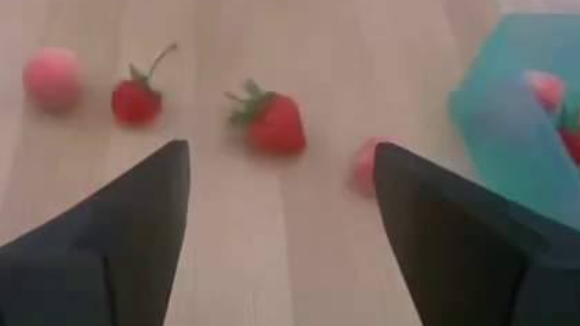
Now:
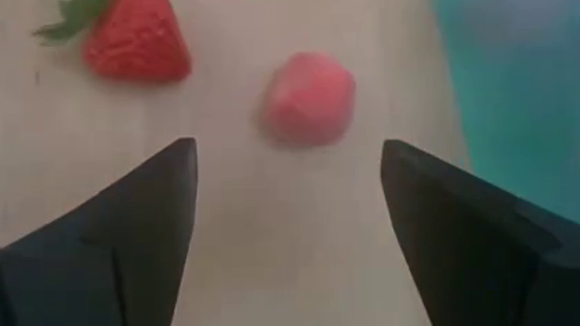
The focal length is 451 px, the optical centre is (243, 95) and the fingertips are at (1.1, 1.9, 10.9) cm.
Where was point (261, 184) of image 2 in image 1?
[349, 221]
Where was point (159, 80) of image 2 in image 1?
[291, 150]
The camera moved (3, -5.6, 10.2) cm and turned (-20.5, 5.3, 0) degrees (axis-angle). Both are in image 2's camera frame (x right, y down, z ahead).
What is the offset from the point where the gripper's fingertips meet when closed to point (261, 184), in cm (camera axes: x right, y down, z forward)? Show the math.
In image 1: (349, 221)
Lens distortion: small
With the camera's turn undone = (349, 221) rotated by (20.5, -5.3, 0) degrees = (303, 56)
Parallax in y = 56 − 184 = -128 px
Pixels from centre = 56 − 95 = -39 px
Depth = (focal length × move down − pixels from centre × move ahead) / parallax = (451 × (-5.6) − (-39) × 10.2) / (-128) = (-2525.6 − (-397.8)) / (-128) = -2127.8 / (-128) = 16.6 cm
Right of the camera = (x − centre x) × depth / focal length = (261 − 243) × 16.6 / 451 = 0.7 cm
Down from the camera = (y − centre y) × depth / focal length = (184 − 95) × 16.6 / 451 = 3.3 cm
Offset = (right, down, depth) − fingertips = (0.7, 3.3, 16.6) − (1.1, 1.9, 10.9) = (-0.4, 1.4, 5.7) cm
Between the fingers? no
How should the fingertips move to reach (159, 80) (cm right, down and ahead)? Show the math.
In image 1: (291, 150)
Lens distortion: small
With the camera's turn undone = (291, 150) rotated by (20.5, -5.3, 0) degrees = (249, -14)
Parallax in y = -14 − 80 = -94 px
Pixels from centre = -14 − 95 = -109 px
Depth = (focal length × move down − pixels from centre × move ahead) / parallax = (451 × (-5.6) − (-109) × 10.2) / (-94) = (-2525.6 − (-1111.8)) / (-94) = -1413.8 / (-94) = 15.0 cm
Right of the camera = (x − centre x) × depth / focal length = (159 − 243) × 15.0 / 451 = -2.8 cm
Down from the camera = (y − centre y) × depth / focal length = (80 − 95) × 15.0 / 451 = -0.5 cm
Offset = (right, down, depth) − fingertips = (-2.8, -0.5, 15.0) − (1.1, 1.9, 10.9) = (-3.9, -2.4, 4.1) cm
Between the fingers? no
